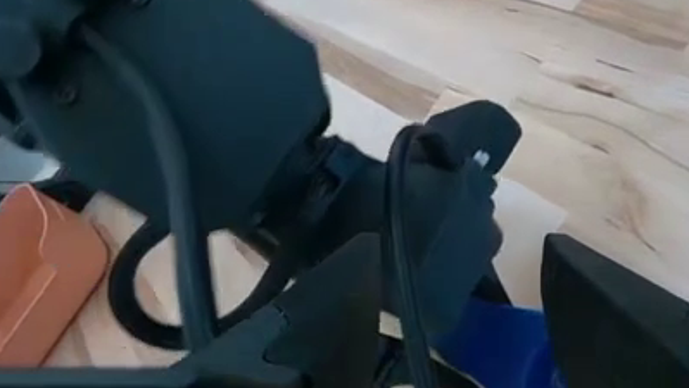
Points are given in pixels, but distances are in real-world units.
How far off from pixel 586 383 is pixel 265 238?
0.504 ft

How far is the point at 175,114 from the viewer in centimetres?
14.5

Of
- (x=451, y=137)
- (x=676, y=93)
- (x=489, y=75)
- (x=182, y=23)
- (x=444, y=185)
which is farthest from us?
(x=489, y=75)

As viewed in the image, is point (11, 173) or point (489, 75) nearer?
point (489, 75)

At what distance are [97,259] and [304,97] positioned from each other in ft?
1.788

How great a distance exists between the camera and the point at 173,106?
14.5cm

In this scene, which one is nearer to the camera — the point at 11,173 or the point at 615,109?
the point at 615,109

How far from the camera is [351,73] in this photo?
524 millimetres

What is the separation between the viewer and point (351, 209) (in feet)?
0.691

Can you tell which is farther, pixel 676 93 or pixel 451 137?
pixel 676 93

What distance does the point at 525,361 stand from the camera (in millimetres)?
243

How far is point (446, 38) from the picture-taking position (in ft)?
1.522

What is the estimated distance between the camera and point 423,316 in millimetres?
184

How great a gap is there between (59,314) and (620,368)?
630 millimetres

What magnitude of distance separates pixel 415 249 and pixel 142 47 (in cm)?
10.0

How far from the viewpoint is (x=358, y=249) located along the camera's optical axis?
99 millimetres

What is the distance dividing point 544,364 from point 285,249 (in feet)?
0.411

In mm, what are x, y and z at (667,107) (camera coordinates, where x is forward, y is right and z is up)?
(319, 197, 52)

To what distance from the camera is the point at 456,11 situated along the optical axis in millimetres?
471

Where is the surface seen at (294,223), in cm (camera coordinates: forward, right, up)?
(21.5, -1.8, -1.1)

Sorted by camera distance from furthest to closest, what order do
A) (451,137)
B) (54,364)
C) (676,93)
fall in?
(54,364) > (676,93) > (451,137)

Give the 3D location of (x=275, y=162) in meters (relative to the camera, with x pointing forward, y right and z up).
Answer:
(0.148, -0.017, 0.008)

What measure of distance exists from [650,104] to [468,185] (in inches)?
8.18
